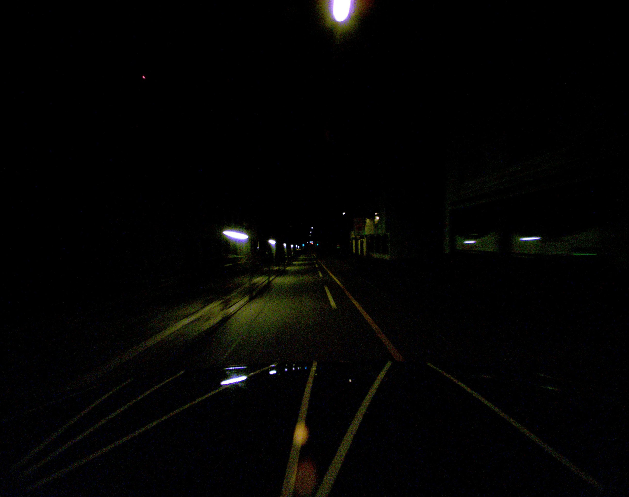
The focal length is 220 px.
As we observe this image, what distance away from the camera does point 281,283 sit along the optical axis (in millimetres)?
10684

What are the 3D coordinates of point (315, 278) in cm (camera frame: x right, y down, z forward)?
(0, 149, 1179)

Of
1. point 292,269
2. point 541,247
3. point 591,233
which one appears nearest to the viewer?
point 591,233

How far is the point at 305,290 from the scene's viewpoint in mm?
8722

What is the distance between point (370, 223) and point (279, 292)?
2165 centimetres

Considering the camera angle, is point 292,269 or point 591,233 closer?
point 591,233

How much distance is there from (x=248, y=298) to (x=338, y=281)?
4.66 metres

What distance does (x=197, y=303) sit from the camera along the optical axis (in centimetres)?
704

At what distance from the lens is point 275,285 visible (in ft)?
33.2

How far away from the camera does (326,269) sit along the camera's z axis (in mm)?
16612

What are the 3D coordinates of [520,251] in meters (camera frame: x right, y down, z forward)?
(8.16, 0.01, 8.81)

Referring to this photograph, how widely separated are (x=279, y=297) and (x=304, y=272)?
723 cm

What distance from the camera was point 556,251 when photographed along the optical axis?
750 cm

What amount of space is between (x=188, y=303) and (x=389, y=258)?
65.1 feet

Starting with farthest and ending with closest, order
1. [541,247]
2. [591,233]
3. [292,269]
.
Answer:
[292,269], [541,247], [591,233]

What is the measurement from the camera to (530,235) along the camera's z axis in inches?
334

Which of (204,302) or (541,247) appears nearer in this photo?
(204,302)

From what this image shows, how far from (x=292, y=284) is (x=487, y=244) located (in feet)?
30.9

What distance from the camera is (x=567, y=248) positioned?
23.6ft

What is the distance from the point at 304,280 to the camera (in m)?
11.2

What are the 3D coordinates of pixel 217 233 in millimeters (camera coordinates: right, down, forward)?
(-12894, -2239, 29048)

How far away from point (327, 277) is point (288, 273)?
12.9 feet
